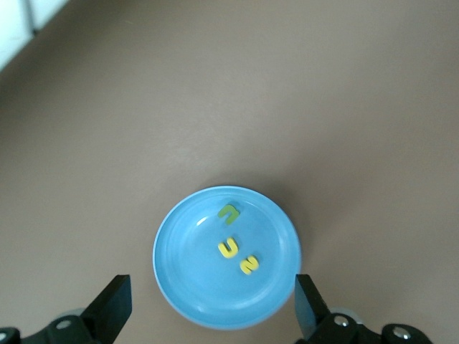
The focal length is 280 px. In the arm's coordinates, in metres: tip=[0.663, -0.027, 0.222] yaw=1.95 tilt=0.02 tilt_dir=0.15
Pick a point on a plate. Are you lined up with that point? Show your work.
Plate: at (178, 286)
Where the gripper would land: (225, 204)
Gap right in the picture: about -0.066 m
Gap up in the picture: about -0.114 m
Picture right, in the arm's axes = (cos(yaw), sin(yaw)) = (cos(1.95), sin(1.95)) = (-0.370, 0.929)
Picture up, in the arm's axes = (-sin(yaw), cos(yaw)) = (-0.929, -0.370)
Move = gap right * picture right + gap up * picture up = -0.066 * (-0.370, 0.929) + (-0.114) * (-0.929, -0.370) = (0.130, -0.019) m
New position = tip + move = (0.663, -0.027) + (0.130, -0.019) = (0.793, -0.046) m
Distance to move = sqrt(0.130^2 + (-0.019)^2) = 0.131 m
Lined up (within 0.02 m)? 0.131 >= 0.02, so no
